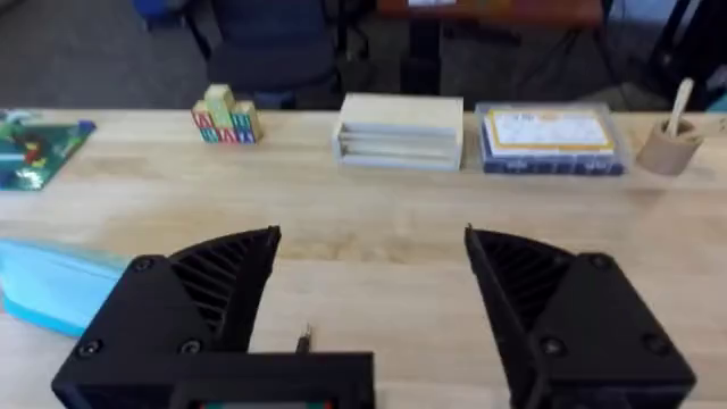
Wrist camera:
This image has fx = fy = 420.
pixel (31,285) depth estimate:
427 millimeters.
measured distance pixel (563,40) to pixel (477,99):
824 millimeters.
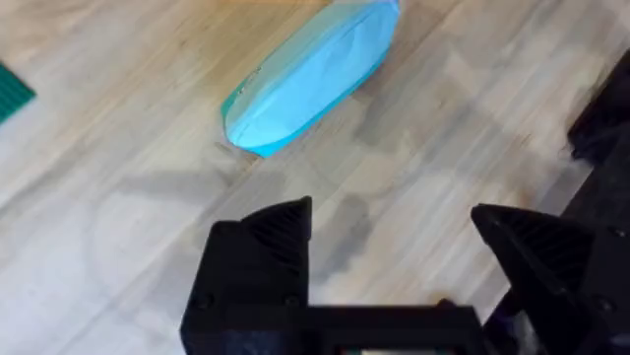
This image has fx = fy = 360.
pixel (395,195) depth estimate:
447 millimeters.
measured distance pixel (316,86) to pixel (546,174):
376 millimeters.
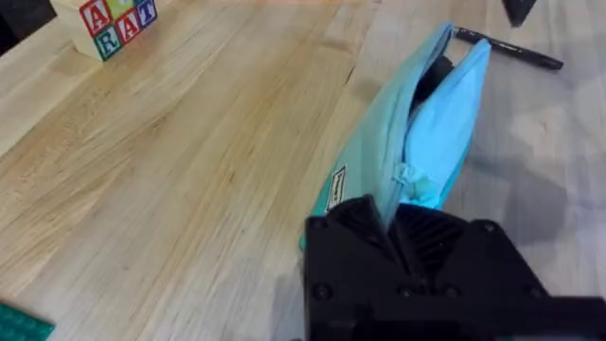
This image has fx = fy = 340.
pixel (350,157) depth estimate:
214 millimeters.
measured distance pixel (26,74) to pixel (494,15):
551 millimeters.
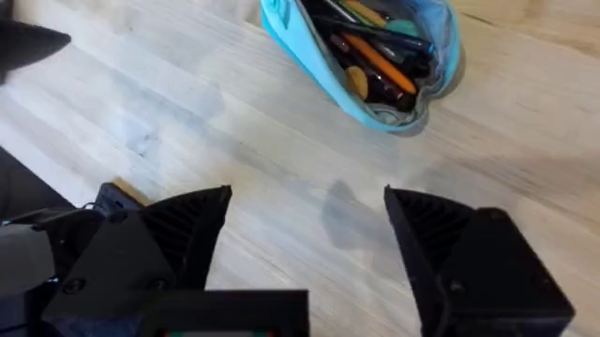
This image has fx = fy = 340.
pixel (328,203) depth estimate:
392 millimeters.
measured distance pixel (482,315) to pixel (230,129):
379 millimeters.
